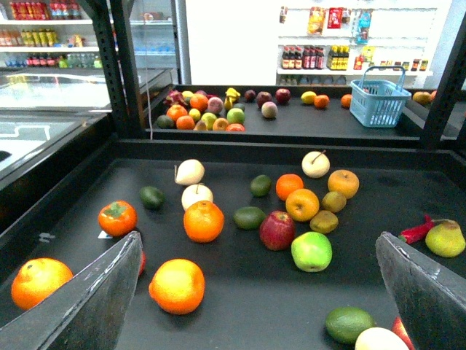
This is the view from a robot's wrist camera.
[request] Drag the bright green apple at 312,251 horizontally toward the nearest side edge of the frame. Which of its sides is at the front, right or left?
[reply] right
[request] Someone told to hand over the right one of the cream-white pear-like fruit at 191,171 and the bright green apple at 312,251, as seen in this photo, gives the cream-white pear-like fruit at 191,171. Was that wrong?
[reply] yes
[request] Going left to right through the image, is the cream-white pear-like fruit at 191,171 the first of the cream-white pear-like fruit at 191,171 and the red apple at 277,230 you would count?
[reply] yes
[request] If the red-orange persimmon at 117,216 is pushed straight away from the red apple at 277,230, which way does the red-orange persimmon at 117,216 slide in the image, left or right?
[reply] left
[request] If a sheet slid horizontally across the camera's lens and covered the golden-yellow apple at 301,205 before the red-orange persimmon at 117,216, which side did it come in from, left or right?
[reply] right
